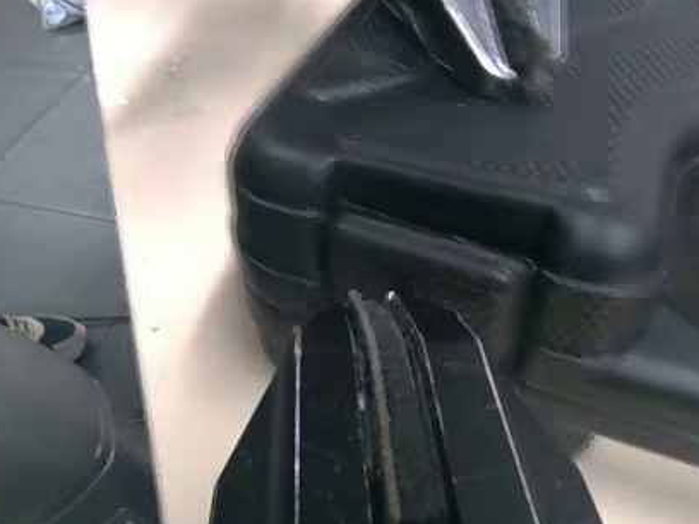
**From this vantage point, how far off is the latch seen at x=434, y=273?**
about 10.3 cm

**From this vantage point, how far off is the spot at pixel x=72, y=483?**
about 37.4 cm

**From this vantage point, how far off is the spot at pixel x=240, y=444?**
about 6.5 cm

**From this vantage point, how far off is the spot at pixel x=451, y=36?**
about 10.6 cm

